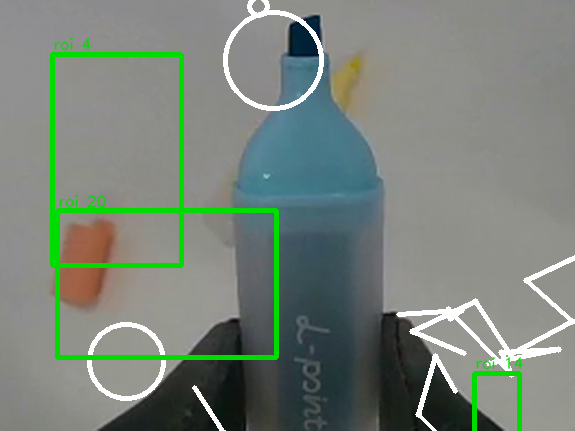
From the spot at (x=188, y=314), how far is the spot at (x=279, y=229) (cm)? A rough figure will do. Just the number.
29
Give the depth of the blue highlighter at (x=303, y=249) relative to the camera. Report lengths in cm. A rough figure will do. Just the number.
13
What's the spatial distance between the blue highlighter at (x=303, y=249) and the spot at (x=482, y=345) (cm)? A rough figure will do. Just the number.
22
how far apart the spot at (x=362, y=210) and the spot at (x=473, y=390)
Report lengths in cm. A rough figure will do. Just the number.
22
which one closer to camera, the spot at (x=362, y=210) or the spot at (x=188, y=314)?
spot at (x=362, y=210)
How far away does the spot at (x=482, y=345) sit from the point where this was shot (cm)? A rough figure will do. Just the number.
33
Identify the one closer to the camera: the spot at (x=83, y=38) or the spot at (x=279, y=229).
spot at (x=279, y=229)
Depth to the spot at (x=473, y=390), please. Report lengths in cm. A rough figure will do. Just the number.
33
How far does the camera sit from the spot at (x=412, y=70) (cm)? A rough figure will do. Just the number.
37
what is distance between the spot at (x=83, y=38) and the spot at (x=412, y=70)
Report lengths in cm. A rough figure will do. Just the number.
21
